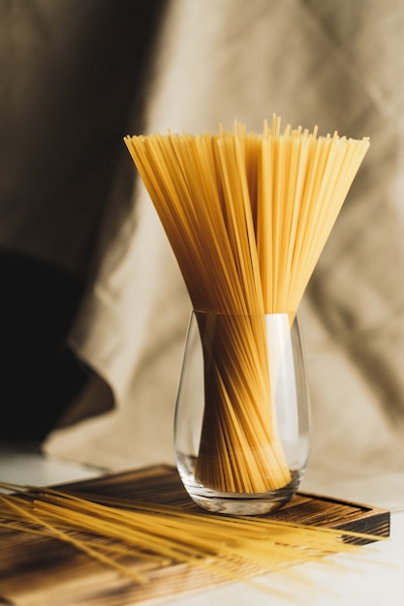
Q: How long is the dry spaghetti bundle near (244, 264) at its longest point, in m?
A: About 0.241 metres.
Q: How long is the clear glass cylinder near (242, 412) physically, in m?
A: About 0.132 metres.
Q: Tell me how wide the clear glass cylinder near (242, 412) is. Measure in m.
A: About 0.088 metres.
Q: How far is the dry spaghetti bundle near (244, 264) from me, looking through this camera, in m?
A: About 0.882 metres.
